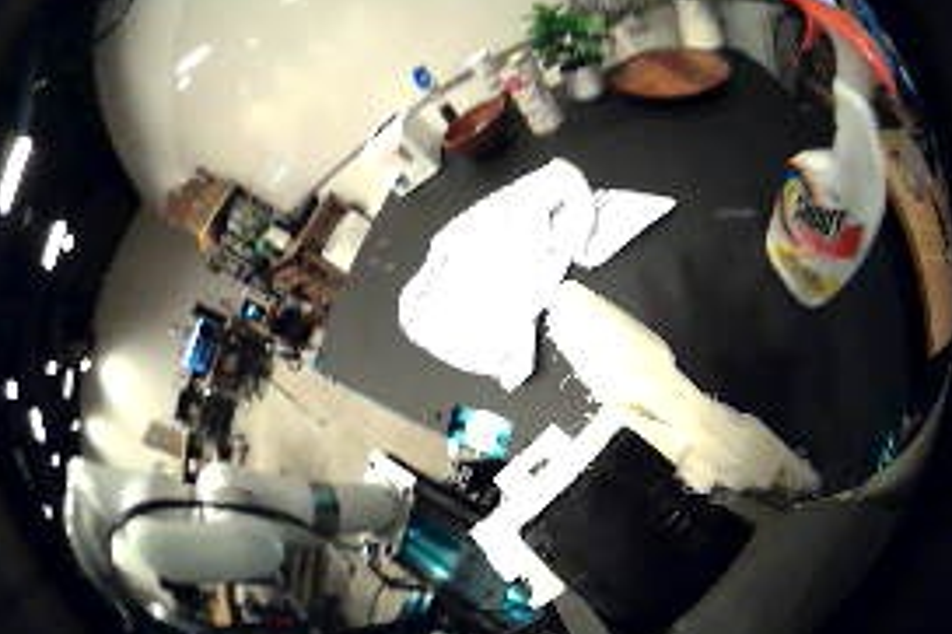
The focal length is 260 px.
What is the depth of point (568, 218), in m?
0.320
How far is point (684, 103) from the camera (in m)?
0.341
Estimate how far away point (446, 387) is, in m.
0.365
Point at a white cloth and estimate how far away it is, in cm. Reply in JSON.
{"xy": [498, 264], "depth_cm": 39.9}
